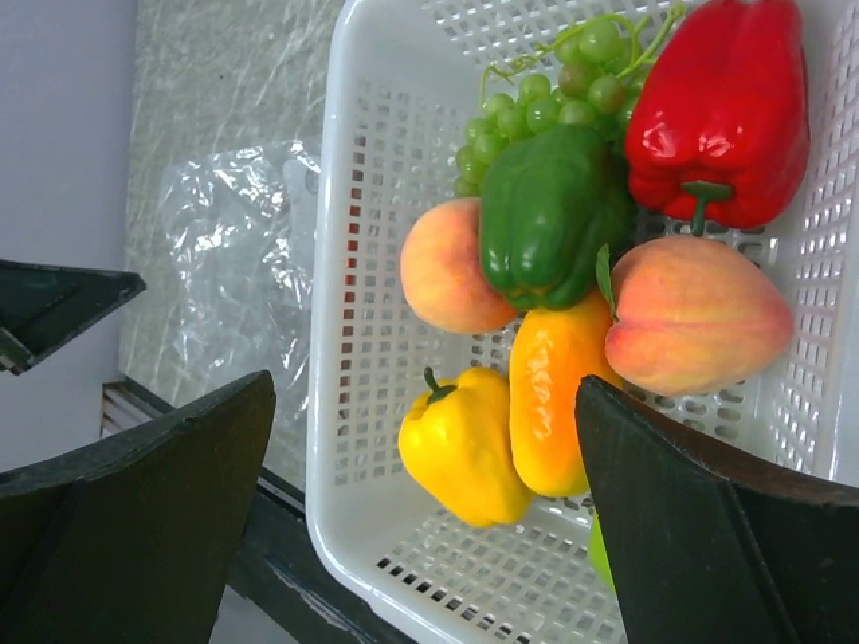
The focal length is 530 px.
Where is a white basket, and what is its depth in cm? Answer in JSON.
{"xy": [448, 582], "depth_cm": 29.6}
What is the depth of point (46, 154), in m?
0.685
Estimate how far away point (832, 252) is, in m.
0.180
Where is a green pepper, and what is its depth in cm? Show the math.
Location: (556, 200)
Edge pixels: (557, 125), (557, 309)
Apparent size = 309 - 125 = 184 px
True size ≈ 8.9 cm
Distance = focal length × true size / apparent size = 530 × 8.9 / 184 = 25.6 cm
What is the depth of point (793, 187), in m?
0.220
